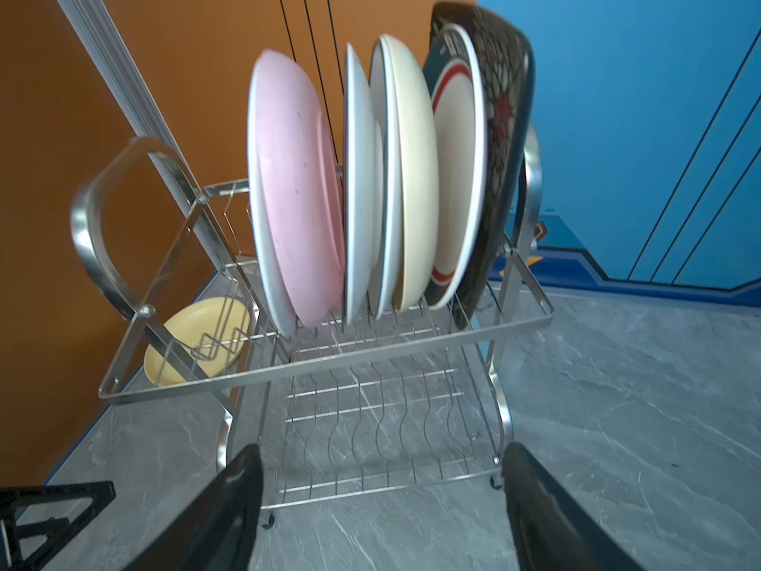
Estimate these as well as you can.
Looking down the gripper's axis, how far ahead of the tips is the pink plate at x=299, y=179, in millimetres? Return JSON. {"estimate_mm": 124}
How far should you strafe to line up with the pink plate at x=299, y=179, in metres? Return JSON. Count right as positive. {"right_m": -0.044}
